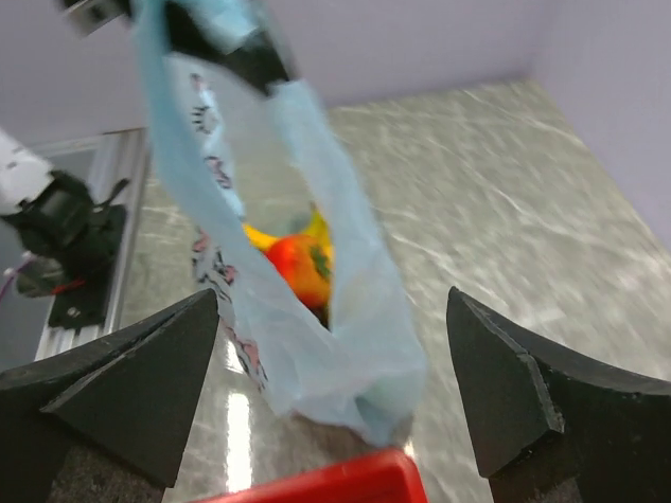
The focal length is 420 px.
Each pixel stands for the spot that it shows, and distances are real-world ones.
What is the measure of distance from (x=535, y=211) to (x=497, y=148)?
13.7 centimetres

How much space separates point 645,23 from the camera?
51.2 centimetres

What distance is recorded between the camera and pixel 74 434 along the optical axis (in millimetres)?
73

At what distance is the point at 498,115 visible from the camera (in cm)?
70.6

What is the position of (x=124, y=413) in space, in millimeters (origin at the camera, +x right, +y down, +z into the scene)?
(-45, 34, 89)

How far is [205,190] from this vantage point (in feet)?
0.507

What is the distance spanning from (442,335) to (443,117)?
409 mm

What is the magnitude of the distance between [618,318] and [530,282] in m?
0.103

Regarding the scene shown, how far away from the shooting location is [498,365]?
96mm

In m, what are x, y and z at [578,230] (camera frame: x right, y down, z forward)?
(0.328, -0.029, 0.553)

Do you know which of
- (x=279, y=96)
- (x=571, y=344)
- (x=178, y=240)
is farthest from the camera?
(x=178, y=240)

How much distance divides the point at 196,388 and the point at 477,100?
29.37 inches

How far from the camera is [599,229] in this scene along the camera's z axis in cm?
55.1

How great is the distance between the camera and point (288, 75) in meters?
0.122

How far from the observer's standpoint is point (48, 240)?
0.479 meters

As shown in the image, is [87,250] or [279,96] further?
[87,250]

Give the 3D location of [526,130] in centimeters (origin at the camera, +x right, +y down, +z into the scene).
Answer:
(31.6, -20.0, 67.8)

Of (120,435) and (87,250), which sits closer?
(120,435)

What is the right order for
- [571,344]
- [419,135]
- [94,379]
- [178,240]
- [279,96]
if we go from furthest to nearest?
1. [419,135]
2. [178,240]
3. [571,344]
4. [279,96]
5. [94,379]

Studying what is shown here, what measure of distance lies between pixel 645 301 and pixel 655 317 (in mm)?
21

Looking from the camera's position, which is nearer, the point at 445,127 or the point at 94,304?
the point at 94,304

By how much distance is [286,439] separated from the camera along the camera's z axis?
0.431m

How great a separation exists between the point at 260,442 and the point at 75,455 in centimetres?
39.4
